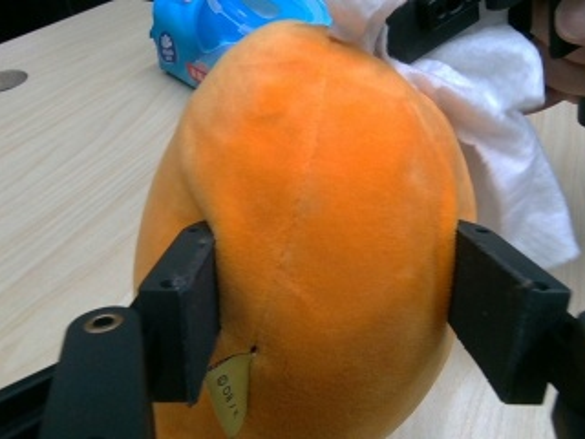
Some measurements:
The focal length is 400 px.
Input: What is the distance between the small yellow tag at pixel (231, 392) and the spot at (240, 224), measured point to point?
Output: approx. 33 mm
Input: Which is closer to the camera if you compare the spot at (42, 202) and the spot at (350, 180)?
Output: the spot at (350, 180)
Input: Need depth of the spot at (130, 277) from the camera.
Output: approx. 215 mm
